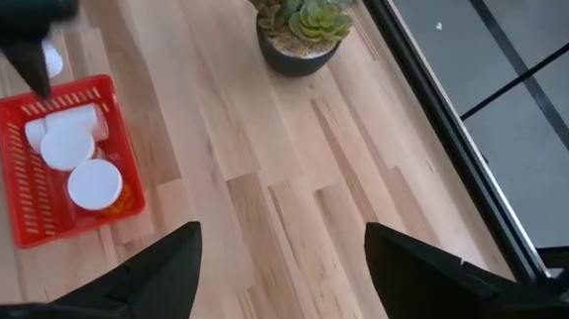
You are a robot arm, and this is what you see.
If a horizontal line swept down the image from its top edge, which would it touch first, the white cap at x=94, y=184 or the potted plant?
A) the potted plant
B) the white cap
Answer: A)
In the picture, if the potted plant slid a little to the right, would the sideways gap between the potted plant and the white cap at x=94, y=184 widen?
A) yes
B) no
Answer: A)
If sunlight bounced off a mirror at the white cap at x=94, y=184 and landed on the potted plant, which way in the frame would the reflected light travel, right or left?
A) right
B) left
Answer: A)
